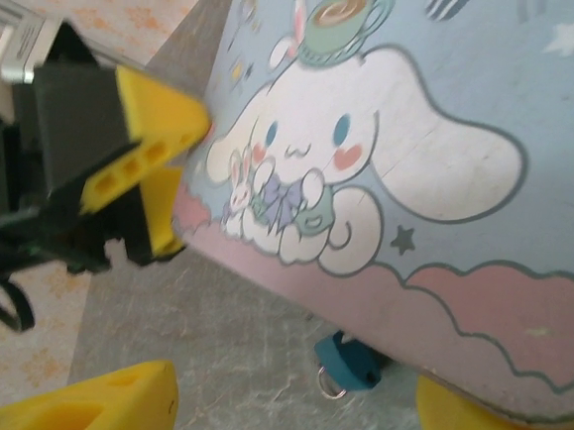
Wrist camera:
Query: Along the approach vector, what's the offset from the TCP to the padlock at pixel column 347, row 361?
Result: 4.4 cm
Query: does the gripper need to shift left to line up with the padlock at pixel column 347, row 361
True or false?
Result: False
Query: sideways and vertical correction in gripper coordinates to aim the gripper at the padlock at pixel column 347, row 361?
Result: Right: 2.0 cm / down: 3.7 cm
